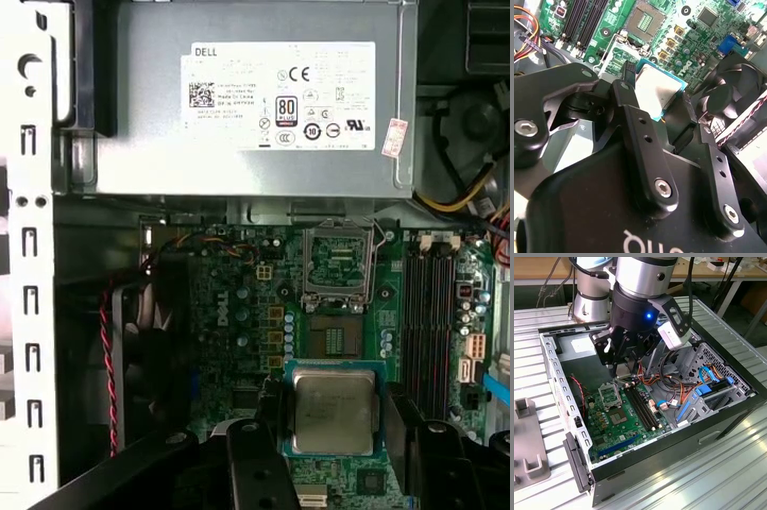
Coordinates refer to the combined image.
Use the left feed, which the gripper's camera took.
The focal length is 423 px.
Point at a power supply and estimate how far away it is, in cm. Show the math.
Position in the image: (246, 105)
Edges: (117, 95), (414, 100)
Size in the image = √((414 - 117)² + (100 - 95)²) = 297 px
Actual size ≈ 11.9 cm
Depth = focal length × actual size / size in the image = 423 × 11.9 / 297 = 16.9 cm
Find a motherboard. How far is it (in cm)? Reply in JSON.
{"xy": [234, 320], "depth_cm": 31.7}
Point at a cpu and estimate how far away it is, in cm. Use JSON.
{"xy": [331, 415], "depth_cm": 15.5}
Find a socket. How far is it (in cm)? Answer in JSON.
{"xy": [341, 261], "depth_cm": 31.3}
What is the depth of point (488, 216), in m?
0.315
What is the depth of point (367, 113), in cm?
16.8
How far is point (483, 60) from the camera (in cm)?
16.9
